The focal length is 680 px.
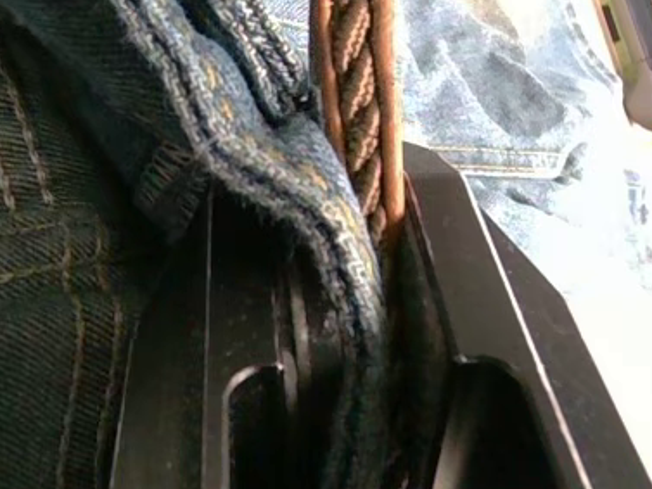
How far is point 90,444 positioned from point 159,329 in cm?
3.4

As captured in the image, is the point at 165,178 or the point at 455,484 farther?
the point at 165,178

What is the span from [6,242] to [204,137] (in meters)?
0.041

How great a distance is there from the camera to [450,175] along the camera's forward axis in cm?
7.7

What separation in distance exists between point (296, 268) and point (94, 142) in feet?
0.160

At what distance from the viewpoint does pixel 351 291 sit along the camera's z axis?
6.4 cm

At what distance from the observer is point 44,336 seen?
3.42 inches

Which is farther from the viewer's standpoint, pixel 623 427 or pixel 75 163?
pixel 75 163

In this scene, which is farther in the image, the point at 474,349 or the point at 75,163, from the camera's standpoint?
the point at 75,163

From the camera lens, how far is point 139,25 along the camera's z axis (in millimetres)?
62

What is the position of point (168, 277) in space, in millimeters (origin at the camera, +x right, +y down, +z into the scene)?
(-15, 3, 66)

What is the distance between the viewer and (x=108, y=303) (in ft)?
0.308

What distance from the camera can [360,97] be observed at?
0.226ft

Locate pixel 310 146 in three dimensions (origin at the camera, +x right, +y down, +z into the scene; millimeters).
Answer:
(-2, -10, 68)

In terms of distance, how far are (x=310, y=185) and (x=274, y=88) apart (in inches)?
0.52

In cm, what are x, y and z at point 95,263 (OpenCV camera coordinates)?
(-3.3, 0.3, 9.5)

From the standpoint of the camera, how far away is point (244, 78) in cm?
7.0

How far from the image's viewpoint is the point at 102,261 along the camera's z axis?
3.76 inches

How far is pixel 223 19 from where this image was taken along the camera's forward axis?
0.068 metres

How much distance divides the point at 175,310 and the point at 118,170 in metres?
0.044
